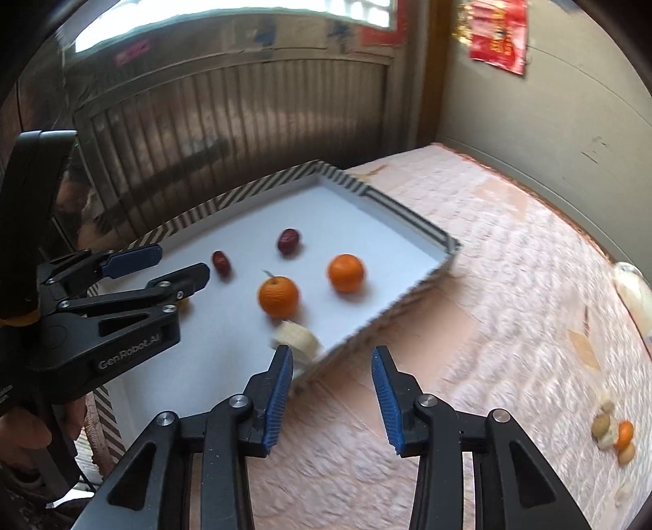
Input: Can you estimate how wide the orange at x=345, y=271 actually is? (in meters)
Output: 0.030 m
Input: Distance from camera: which is greater, the orange at x=345, y=271 or the brown fruit at x=288, y=240?
Output: the brown fruit
Input: Measure how far the orange at x=345, y=271 and the brown fruit at x=288, y=240 are from each other. (in meters)
Output: 0.070 m
